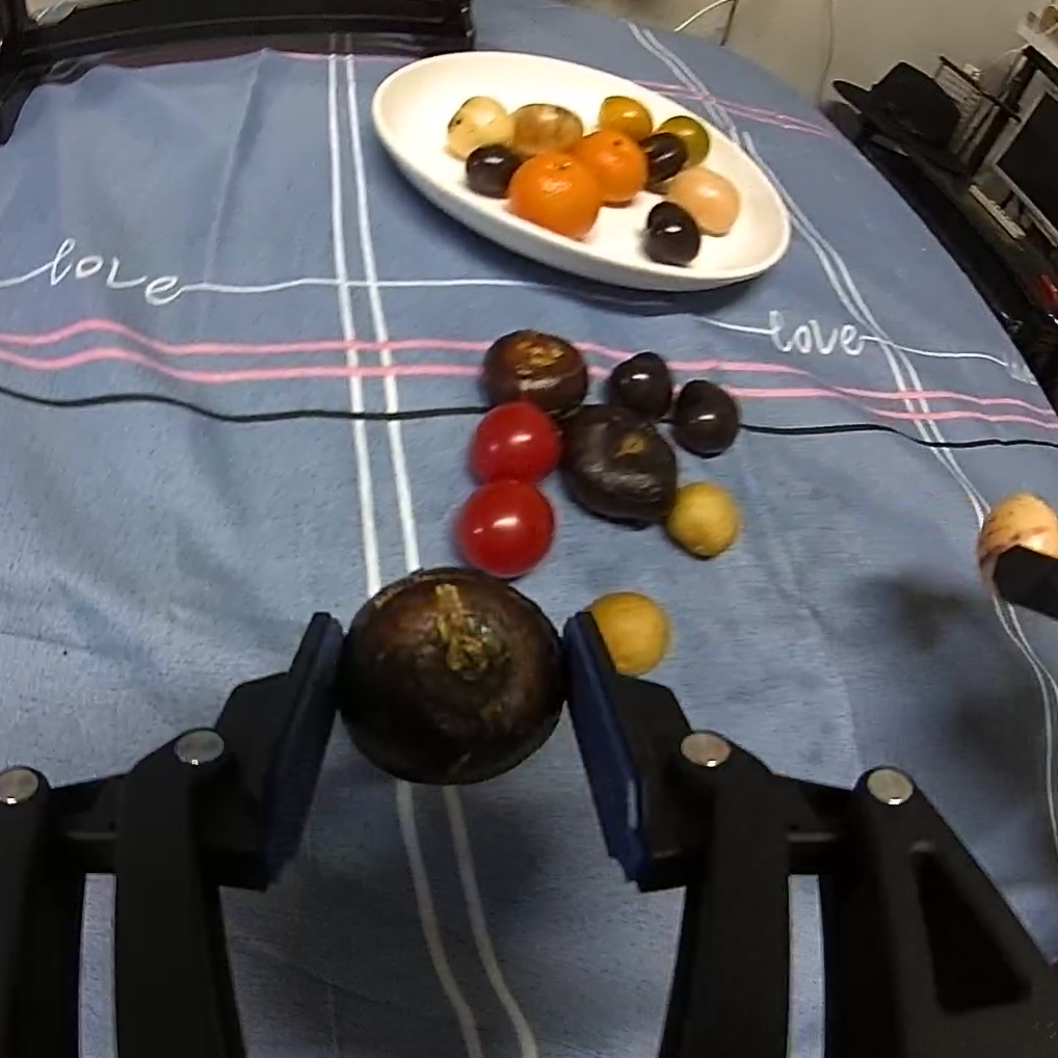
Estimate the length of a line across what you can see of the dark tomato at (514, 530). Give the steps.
Physical span ≈ 3.0 cm
Edge pixels: (461, 513), (551, 543)
Span in pixels = √((551 − 461)² + (543 − 513)²) = 95 px
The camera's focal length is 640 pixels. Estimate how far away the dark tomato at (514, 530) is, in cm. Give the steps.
Depth = focal length × physical span / span in pixels = 640 × 3.0 / 95 = 20.2 cm
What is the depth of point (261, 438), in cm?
22.4
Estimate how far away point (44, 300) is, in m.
0.234
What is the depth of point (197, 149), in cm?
31.0
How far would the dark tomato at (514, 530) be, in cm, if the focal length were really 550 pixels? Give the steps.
Depth = focal length × physical span / span in pixels = 550 × 3.0 / 95 = 17.4 cm
